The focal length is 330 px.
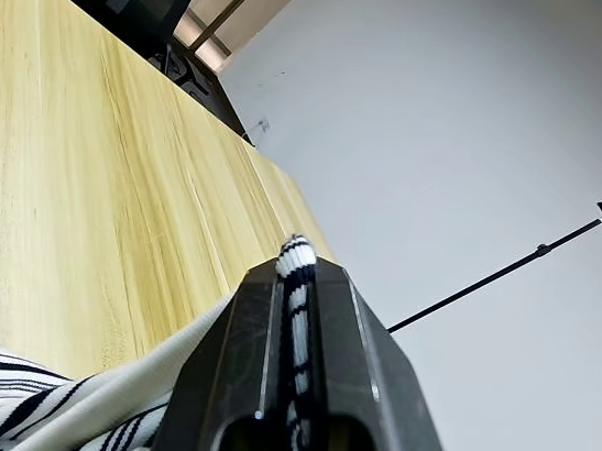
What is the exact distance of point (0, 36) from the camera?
0.36 metres

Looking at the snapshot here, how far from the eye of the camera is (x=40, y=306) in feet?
0.77

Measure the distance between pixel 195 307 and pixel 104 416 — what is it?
28.2 centimetres

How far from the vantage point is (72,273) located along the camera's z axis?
0.27 metres

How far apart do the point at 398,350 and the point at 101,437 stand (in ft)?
0.31

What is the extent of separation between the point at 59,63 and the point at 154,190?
188 millimetres

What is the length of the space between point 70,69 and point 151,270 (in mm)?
290

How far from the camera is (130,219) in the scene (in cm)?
36.5

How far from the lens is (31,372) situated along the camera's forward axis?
204mm

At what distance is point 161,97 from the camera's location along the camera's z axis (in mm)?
611

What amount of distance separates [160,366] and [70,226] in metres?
0.27

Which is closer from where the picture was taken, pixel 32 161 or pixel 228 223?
pixel 32 161

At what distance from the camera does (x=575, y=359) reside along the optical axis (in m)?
1.26

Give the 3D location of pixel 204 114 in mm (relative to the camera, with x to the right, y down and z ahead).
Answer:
(-210, -239, 744)

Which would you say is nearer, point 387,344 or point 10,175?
point 387,344

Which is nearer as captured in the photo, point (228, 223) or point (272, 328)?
point (272, 328)

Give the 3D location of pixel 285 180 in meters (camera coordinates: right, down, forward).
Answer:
(-0.045, -0.129, 0.981)

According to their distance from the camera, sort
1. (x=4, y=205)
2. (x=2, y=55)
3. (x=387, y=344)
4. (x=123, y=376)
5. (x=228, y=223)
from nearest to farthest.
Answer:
(x=387, y=344)
(x=123, y=376)
(x=4, y=205)
(x=2, y=55)
(x=228, y=223)

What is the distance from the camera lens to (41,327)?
8.95 inches

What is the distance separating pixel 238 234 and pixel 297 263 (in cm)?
48.4

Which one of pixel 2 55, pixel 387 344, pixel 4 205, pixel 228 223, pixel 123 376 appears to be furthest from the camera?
pixel 228 223

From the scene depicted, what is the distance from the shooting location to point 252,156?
856 mm

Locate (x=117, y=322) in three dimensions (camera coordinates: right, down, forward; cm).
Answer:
(-15.5, 8.2, 27.9)
